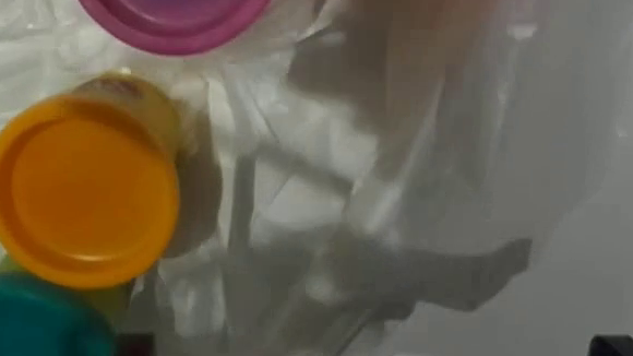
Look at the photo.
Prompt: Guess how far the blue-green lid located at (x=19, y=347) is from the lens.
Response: 213mm

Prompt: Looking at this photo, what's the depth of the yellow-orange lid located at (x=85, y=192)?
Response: 201mm

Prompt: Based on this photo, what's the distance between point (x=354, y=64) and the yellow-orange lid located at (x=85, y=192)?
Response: 85mm

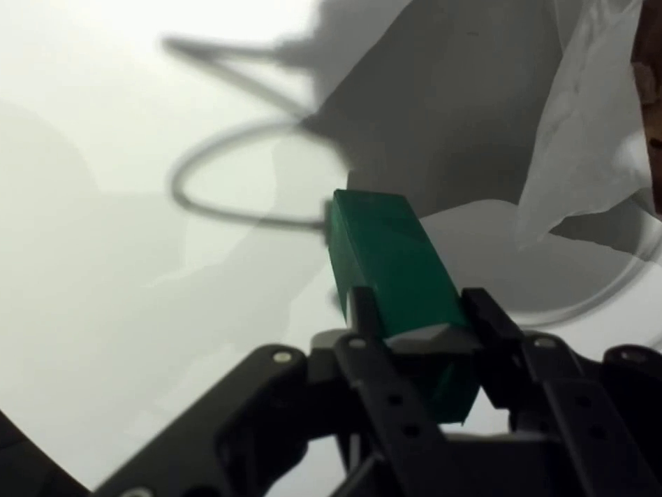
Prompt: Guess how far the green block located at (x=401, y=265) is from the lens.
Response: 176mm

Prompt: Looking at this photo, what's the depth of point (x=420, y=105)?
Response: 278mm

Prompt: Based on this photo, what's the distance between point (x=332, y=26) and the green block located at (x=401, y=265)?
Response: 146mm

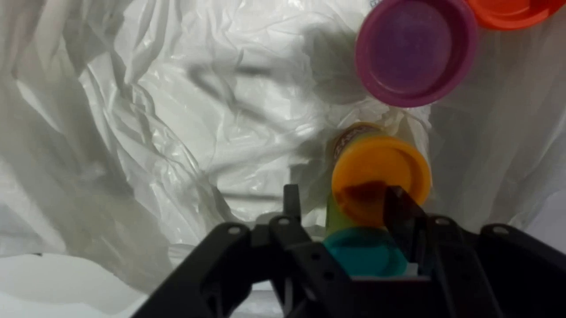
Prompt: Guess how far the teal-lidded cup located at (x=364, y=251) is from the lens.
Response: 180mm

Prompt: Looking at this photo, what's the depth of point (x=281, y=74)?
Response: 194mm

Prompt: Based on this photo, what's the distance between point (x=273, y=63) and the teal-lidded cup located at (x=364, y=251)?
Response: 120mm

